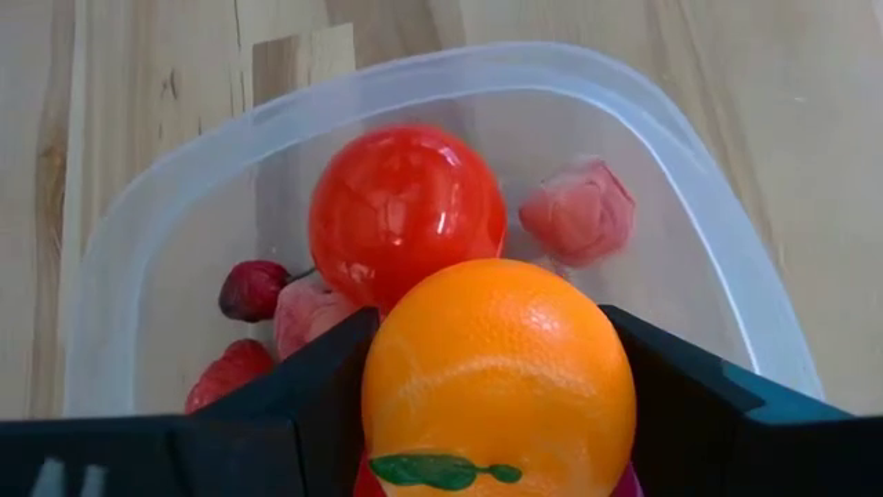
* **vertical error from the gripper axis to the red ball near (404, 207), wrist view:** up by 1.1 inches
* **the red ball near (404, 207) lateral side relative to the gripper:** left
* **the red ball near (404, 207) distance from lens:** 4.0 inches
* **Euclidean distance to the orange toy fruit near (498, 373) from fingertips:** 1.6 inches
